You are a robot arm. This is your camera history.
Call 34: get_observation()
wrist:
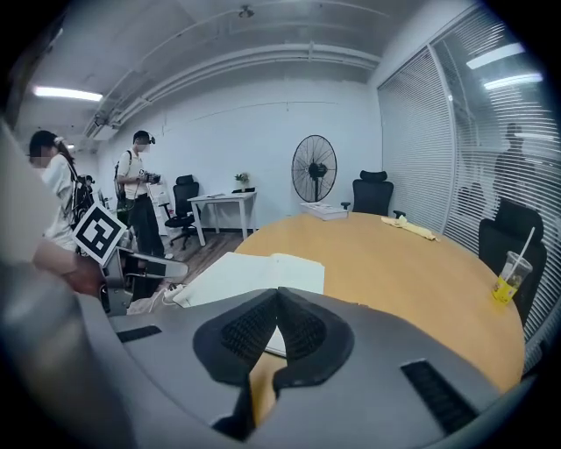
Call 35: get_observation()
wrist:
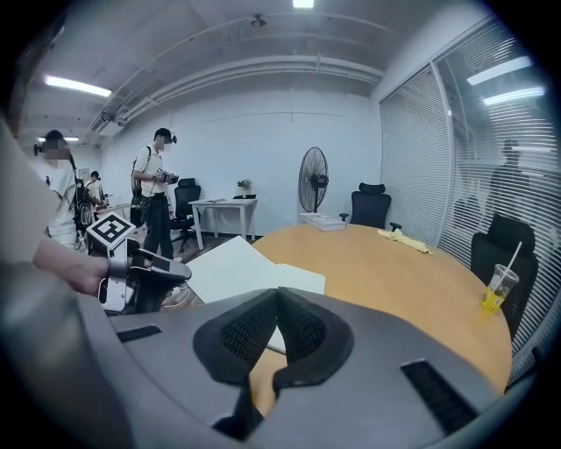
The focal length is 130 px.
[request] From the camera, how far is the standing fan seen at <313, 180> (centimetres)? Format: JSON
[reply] {"value_cm": 152.0}
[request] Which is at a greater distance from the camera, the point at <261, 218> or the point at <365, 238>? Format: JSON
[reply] {"value": "point at <261, 218>"}
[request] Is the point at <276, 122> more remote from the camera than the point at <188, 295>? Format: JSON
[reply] {"value": true}
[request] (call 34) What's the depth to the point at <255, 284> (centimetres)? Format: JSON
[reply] {"value_cm": 25.2}
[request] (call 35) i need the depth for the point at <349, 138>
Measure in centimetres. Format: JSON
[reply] {"value_cm": 170.5}
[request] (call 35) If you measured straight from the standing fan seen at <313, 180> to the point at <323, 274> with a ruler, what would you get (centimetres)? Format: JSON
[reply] {"value_cm": 136.6}
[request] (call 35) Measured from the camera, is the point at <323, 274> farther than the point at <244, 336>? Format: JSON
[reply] {"value": true}
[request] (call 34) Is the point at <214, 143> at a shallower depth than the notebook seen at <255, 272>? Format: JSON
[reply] {"value": false}
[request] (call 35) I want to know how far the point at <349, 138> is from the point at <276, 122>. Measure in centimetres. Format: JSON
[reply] {"value_cm": 116.3}
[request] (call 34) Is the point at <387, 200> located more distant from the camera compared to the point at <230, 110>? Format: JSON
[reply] {"value": false}
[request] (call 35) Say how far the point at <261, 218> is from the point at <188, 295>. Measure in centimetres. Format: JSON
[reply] {"value_cm": 152.9}
